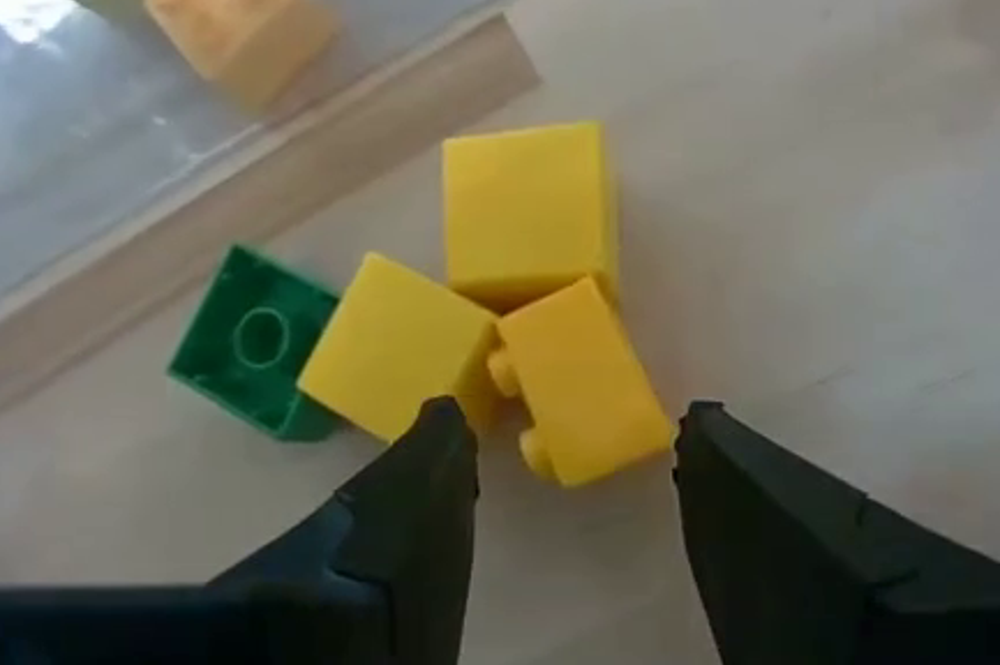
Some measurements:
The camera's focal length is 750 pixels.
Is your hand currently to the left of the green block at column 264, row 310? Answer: nope
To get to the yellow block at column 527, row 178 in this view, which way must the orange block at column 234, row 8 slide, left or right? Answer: right
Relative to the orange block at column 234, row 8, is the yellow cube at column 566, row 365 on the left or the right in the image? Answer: right
